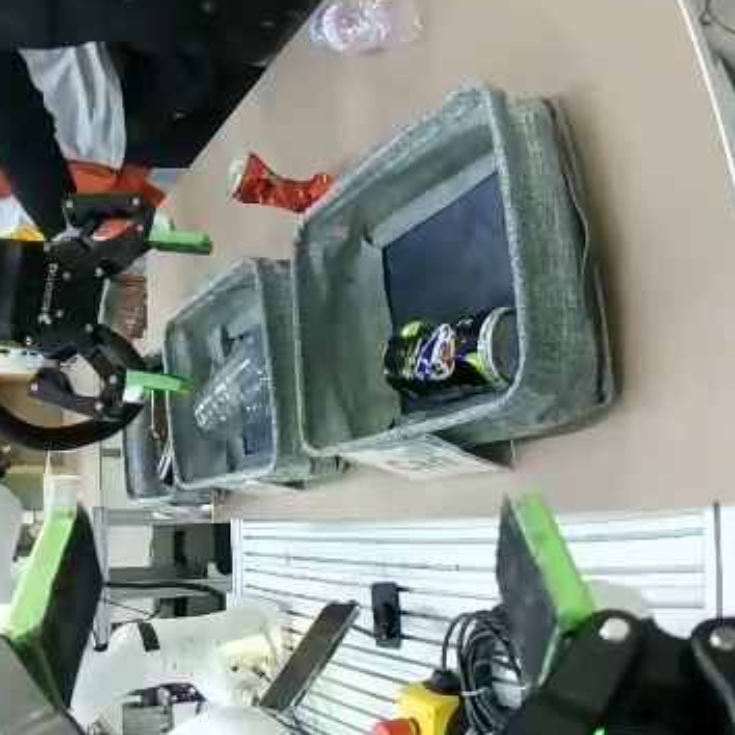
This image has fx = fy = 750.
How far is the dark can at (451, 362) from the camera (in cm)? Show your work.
Real size ≈ 4.6 cm
Edges: (448, 322), (453, 386)
Size in pixels = sqrt((453 - 448)^2 + (386 - 322)^2) = 64 px
Depth = focal length * real size / size in pixels = 750 * 4.6 / 64 = 53.9 cm
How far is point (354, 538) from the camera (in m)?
0.967
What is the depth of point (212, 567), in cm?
271.7
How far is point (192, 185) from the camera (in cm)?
126.0
